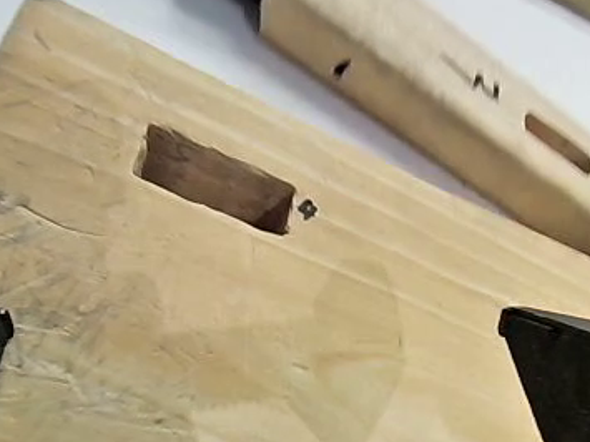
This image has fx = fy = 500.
Compute the depth of point (x=218, y=396) in camera coordinates. A rough figure will do. Answer in a sentence.
The camera sees point (x=218, y=396) at a depth of 10 centimetres.
Can you tell how far point (x=324, y=213) is from the camera? A rough figure will do. Answer in a sentence.
The distance from the camera to point (x=324, y=213) comes out to 13 centimetres.
Estimate the camera's range to point (x=368, y=279). A rough figure will do. Answer in a sentence.
The distance between the lens and point (x=368, y=279) is 13 centimetres.
Next: point (x=93, y=142) or point (x=73, y=416), which is closer to the camera? Answer in a sentence.
Comparing how far point (x=93, y=142) and point (x=73, y=416) are from the camera, the nearer is point (x=73, y=416).
Tell me the distance from the viewpoint to point (x=175, y=30). A rough figure will do. Answer in a sentence.
Point (x=175, y=30) lies at roughly 16 centimetres from the camera.
How far apart are point (x=324, y=213) and point (x=218, y=396) in real space, point to point? A rough figure will do. Answer in a sentence.
The straight-line distance between point (x=324, y=213) and point (x=218, y=396) is 5 centimetres.
